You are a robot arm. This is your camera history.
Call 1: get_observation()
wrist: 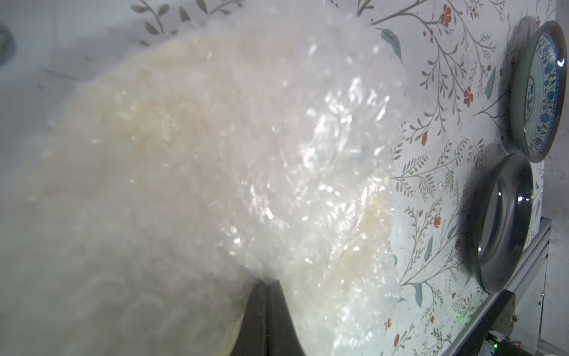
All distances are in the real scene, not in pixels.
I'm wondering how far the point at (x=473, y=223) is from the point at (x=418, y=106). ~0.171m.
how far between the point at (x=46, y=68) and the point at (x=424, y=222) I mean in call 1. ~0.260m.
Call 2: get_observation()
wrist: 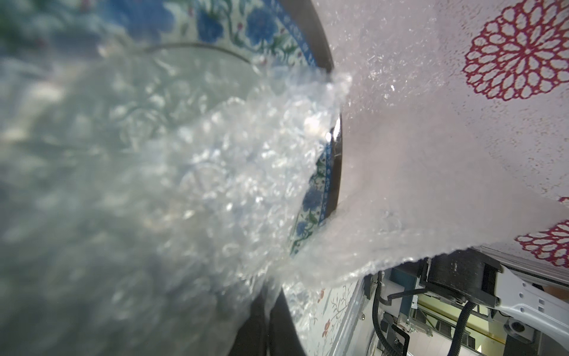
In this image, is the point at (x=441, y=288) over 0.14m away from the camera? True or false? True.
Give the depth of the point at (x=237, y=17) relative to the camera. ~0.056m.
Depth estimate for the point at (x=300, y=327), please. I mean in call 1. ~0.102m.
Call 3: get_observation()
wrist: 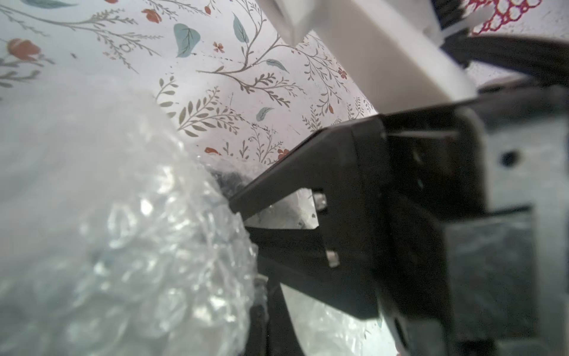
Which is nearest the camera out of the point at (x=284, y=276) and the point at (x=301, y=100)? The point at (x=284, y=276).
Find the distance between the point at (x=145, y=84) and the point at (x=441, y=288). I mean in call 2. ~0.454m.
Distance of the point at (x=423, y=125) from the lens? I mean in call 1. ~0.168m.
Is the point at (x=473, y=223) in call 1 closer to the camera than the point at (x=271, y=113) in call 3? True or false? False.
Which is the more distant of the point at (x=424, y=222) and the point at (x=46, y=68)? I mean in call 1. The point at (x=424, y=222).
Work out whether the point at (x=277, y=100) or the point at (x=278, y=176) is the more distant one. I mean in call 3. The point at (x=277, y=100).
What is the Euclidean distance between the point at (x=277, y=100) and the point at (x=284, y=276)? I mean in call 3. ~0.142m.
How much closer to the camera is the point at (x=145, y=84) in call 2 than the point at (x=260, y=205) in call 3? 0.045m.
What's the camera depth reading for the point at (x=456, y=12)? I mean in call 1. ~0.167m.
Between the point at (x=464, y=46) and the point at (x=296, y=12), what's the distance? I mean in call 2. ~0.517m.
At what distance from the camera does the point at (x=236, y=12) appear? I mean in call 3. ~0.191m.
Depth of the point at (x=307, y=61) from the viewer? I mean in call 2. ~0.076m.
